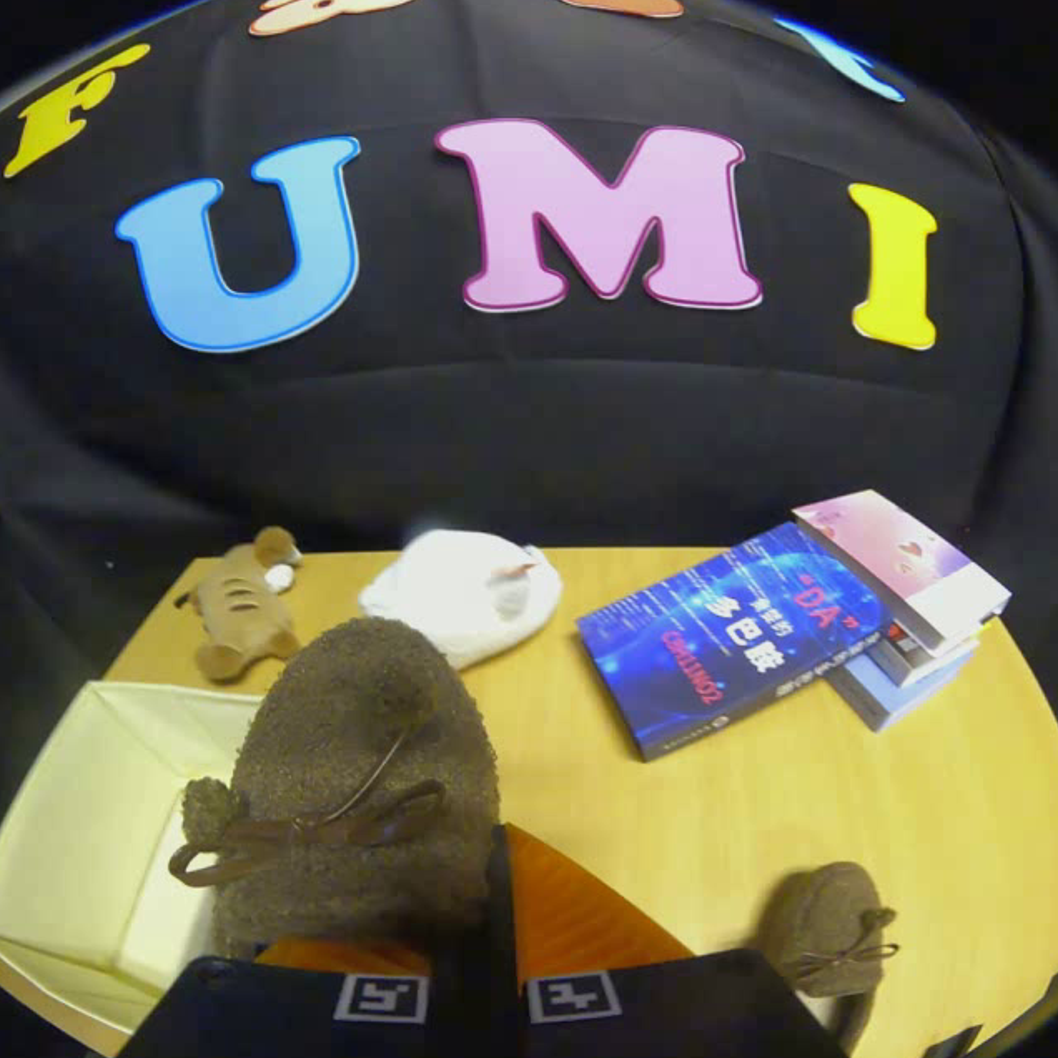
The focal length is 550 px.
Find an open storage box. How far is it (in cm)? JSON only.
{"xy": [82, 840], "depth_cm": 31.8}
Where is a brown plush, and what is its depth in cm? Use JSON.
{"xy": [245, 606], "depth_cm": 58.4}
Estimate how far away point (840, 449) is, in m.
0.61
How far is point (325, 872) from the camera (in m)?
0.10
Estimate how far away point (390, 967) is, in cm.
7.6
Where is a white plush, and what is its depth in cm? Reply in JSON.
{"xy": [464, 594], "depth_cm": 48.5}
